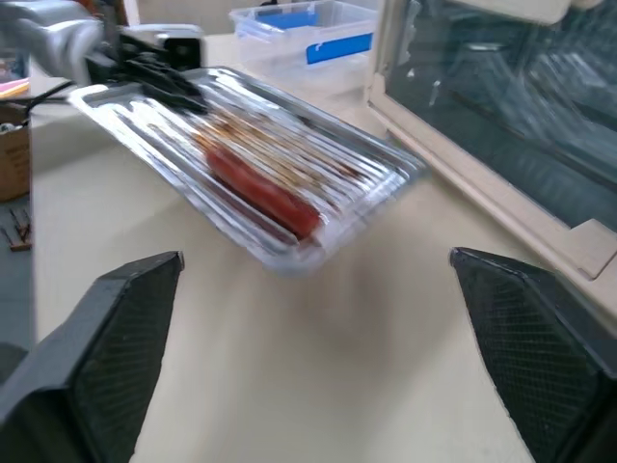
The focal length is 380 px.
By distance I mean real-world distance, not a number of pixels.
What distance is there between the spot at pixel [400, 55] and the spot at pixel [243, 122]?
0.184 m

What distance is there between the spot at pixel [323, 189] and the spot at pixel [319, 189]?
0.002 m

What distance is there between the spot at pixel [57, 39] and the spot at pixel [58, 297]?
0.221 m

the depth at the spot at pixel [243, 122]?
0.264 m

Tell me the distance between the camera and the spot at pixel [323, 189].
0.211 m

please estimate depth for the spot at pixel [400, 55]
0.355 m

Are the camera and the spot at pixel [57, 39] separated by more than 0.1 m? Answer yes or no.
Yes

